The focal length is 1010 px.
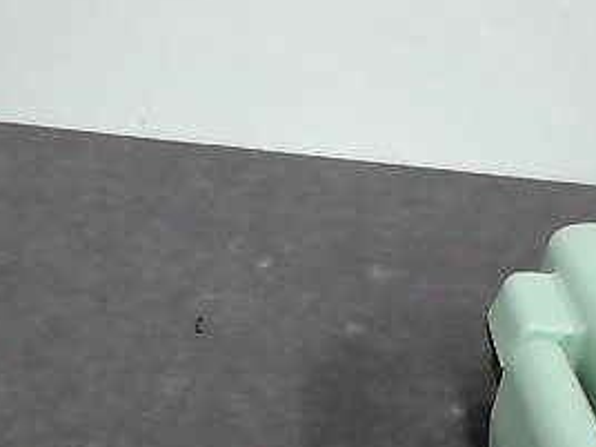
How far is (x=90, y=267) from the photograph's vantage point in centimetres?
52.4

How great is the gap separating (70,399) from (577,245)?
0.211 m

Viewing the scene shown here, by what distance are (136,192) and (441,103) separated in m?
0.232

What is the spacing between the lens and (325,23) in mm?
700

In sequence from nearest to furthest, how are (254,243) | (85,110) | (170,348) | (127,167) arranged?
1. (170,348)
2. (254,243)
3. (127,167)
4. (85,110)

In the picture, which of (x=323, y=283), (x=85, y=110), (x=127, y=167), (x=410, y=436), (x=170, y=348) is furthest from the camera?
(x=85, y=110)

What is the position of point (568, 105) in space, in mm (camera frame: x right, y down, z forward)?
(193, -84, 723)

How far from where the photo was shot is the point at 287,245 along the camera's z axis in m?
0.575

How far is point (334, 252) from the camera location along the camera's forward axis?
0.575 metres

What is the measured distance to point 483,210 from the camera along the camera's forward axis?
0.662m

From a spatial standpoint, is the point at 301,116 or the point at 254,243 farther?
the point at 301,116

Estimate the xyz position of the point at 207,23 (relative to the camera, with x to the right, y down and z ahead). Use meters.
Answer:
(-0.062, -0.137, 0.700)

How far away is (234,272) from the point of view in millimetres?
536

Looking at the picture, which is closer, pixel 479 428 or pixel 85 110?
pixel 479 428

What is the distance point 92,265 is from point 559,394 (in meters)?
0.288

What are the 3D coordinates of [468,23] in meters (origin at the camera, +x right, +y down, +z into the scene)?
(0.117, -0.138, 0.699)

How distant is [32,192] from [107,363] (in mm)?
210

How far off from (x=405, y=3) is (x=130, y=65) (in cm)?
19.5

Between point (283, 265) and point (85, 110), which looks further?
point (85, 110)

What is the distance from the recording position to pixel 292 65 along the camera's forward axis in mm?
712

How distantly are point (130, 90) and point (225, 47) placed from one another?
0.075 meters

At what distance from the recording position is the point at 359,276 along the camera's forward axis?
1.791 ft

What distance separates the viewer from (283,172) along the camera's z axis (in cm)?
69.5
